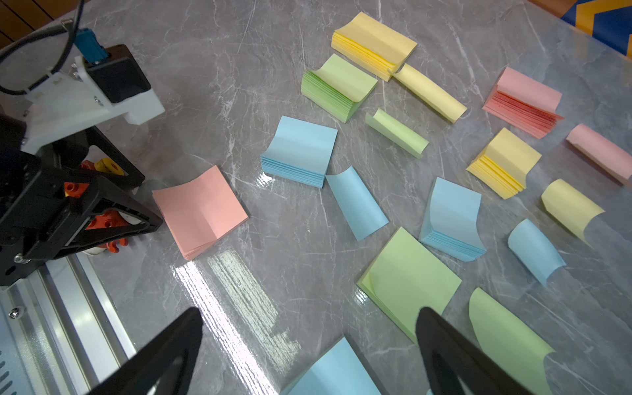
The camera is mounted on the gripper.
Q: Starting at the pink page at x=516, y=85 and applying the offset to the blue page at x=363, y=213 twice, on which side of the blue page at x=363, y=213 do you land, right or left?
A: left
Q: Reading the picture like a line of English text, which of the pink page at x=516, y=85 or the blue page at x=363, y=213 would you reach last?
A: the pink page
Q: Treating the image as a 2D array with row 0 at the bottom, is the blue page at x=363, y=213 in a higher-numbered row than the pink page at x=516, y=85?
A: no
